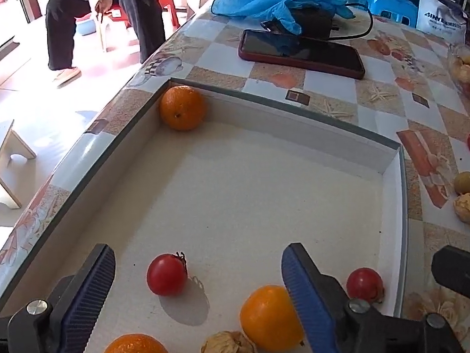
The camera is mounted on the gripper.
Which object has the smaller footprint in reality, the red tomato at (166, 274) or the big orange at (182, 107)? the red tomato
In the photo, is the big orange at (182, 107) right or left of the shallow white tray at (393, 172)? left
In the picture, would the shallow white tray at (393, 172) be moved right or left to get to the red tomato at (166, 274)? left
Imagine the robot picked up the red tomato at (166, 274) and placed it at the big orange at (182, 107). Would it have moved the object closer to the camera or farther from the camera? farther
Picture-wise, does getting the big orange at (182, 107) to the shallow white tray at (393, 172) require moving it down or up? down
